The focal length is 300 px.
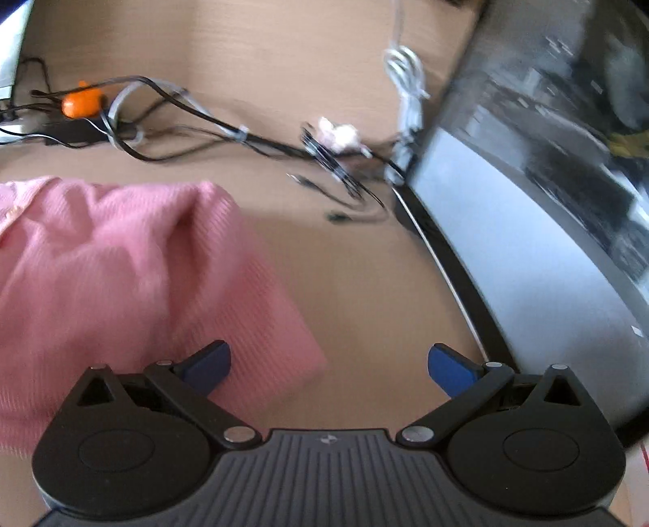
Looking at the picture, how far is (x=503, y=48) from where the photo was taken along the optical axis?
209mm

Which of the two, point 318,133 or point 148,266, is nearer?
point 148,266

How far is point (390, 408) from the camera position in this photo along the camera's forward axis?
17.4 cm

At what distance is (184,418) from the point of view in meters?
0.062

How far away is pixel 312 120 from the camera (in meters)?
0.357

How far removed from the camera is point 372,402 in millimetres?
173

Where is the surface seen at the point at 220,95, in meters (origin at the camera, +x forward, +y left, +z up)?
(0.316, 0.138, 0.231)

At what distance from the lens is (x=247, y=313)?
168 millimetres

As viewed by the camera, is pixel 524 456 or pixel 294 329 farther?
pixel 294 329

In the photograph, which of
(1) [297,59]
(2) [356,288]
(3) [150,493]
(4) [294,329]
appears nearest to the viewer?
(3) [150,493]

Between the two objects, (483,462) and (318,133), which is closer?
(483,462)

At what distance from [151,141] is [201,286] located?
0.912 ft

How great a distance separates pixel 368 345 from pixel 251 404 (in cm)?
9.3

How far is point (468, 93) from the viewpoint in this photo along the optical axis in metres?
0.269

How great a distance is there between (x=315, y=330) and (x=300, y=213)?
136 mm

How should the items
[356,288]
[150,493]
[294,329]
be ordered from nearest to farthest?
[150,493] < [294,329] < [356,288]

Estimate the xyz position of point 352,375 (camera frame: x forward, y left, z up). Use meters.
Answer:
(0.183, -0.014, -0.061)

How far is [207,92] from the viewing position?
310 mm

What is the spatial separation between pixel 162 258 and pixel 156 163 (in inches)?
7.84

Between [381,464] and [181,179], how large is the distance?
0.302m

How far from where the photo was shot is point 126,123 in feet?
0.952

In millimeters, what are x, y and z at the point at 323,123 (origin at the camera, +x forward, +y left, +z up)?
(355, 8, 198)

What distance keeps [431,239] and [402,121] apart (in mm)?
182
